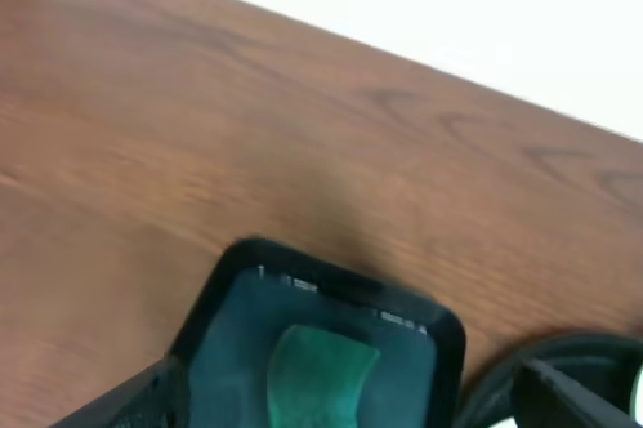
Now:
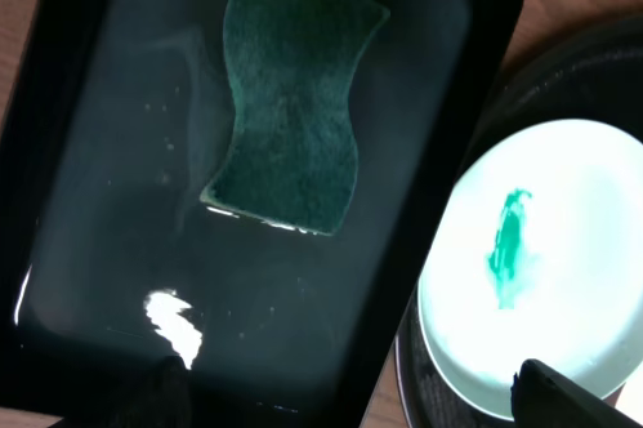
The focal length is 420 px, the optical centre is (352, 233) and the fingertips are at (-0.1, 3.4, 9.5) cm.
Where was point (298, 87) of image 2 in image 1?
[319, 408]
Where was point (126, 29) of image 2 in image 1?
[201, 373]
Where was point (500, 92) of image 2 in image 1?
[467, 399]
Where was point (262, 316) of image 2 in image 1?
out of view
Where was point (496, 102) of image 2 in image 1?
[465, 408]
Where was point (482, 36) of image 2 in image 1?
[445, 361]
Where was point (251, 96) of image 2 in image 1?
[286, 417]
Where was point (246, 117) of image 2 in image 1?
out of view
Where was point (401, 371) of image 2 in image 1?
out of view
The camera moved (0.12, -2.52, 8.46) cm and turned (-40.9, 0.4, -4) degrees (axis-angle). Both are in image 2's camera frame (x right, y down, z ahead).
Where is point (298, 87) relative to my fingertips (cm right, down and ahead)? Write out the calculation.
Same point in image 1: (319, 408)
Lens distortion: small
With the camera's turn undone = (319, 408) rotated by (40.9, -0.4, 4) degrees = (316, 92)
Shift in x = 316 - 298 = 18 px
Pixels from centre = 316 - 352 = -36 px
Depth = (focal length * move right - pixels from centre * move ahead) / shift = (420 * 0.12 - (-36) * 8.46) / 18 = (50.4 - (-304.56)) / 18 = 354.96 / 18 = 19.7 cm
Right of the camera = (x - centre x) * depth / focal length = (298 - 352) * 19.7 / 420 = -2.5 cm
Down from the camera = (y - centre y) * depth / focal length = (87 - 233) * 19.7 / 420 = -6.8 cm
Offset = (right, down, depth) - fingertips = (-2.5, -6.8, 19.7) - (-0.1, 3.4, 9.5) = (-2.4, -10.2, 10.2) cm
Between the fingers? no
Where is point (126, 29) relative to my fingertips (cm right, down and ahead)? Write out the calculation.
Same point in image 1: (201, 373)
Lens distortion: small
With the camera's turn undone = (201, 373) rotated by (40.9, -0.4, 4) degrees = (194, 47)
Shift in x = 194 - 126 = 68 px
Pixels from centre = 194 - 352 = -158 px
Depth = (focal length * move right - pixels from centre * move ahead) / shift = (420 * 0.12 - (-158) * 8.46) / 68 = (50.4 - (-1336.68)) / 68 = 1387.08 / 68 = 20.4 cm
Right of the camera ≈ -11.1 cm
Down from the camera ≈ -10.1 cm
Offset = (right, down, depth) - fingertips = (-11.1, -10.1, 20.4) - (-0.1, 3.4, 9.5) = (-11.0, -13.5, 10.9) cm
Between the fingers? no
